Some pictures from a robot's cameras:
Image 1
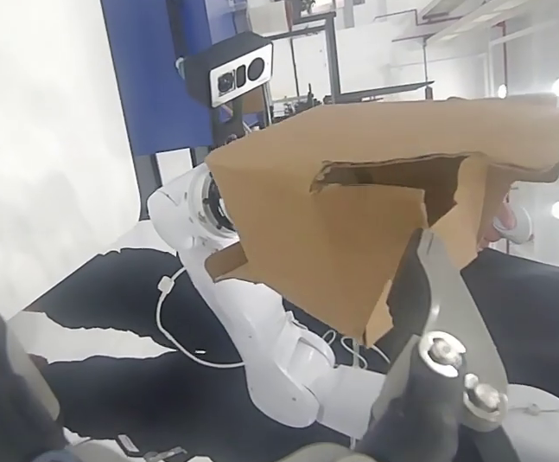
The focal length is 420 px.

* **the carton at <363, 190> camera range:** 6 in
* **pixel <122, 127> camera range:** 26 in
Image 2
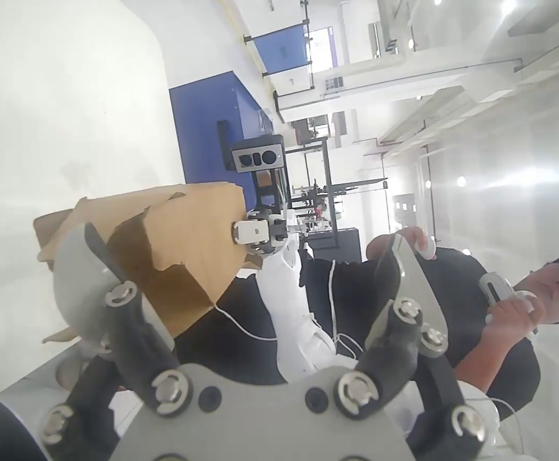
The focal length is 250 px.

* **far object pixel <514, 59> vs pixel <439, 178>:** pixel <439, 178>
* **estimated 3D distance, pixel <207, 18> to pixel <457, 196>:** 242 in
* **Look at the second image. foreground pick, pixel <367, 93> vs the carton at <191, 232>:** the carton at <191, 232>
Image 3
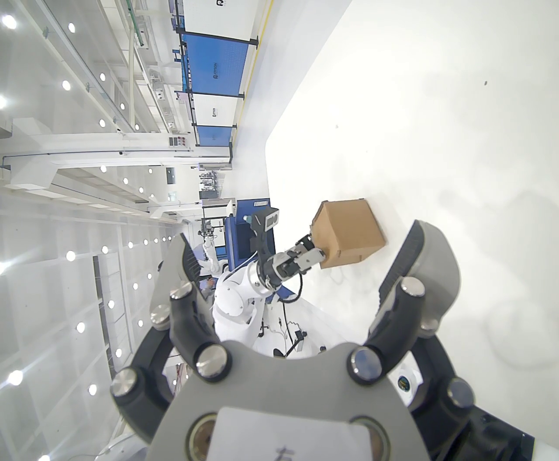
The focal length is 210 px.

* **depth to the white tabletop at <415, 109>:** 11 in
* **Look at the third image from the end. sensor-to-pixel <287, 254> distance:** 7 in
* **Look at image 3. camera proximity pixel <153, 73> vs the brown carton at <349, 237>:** the brown carton at <349, 237>
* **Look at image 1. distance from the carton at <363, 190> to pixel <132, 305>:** 36 in
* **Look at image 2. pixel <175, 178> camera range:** 24 in
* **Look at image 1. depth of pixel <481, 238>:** 8 in
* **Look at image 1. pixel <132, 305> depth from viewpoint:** 38 in
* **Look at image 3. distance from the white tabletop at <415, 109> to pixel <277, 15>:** 127 in
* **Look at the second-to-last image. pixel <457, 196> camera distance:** 233 in
